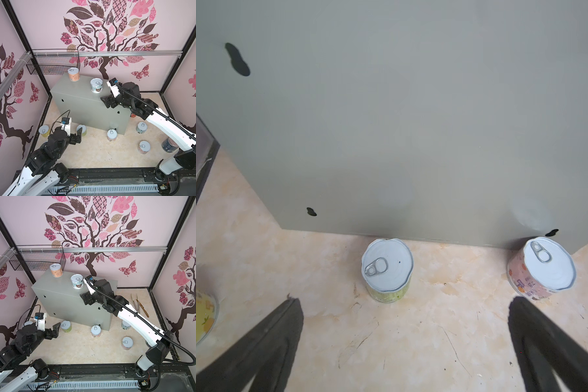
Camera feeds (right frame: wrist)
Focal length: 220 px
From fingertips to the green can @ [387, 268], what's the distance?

approx. 22.2 cm

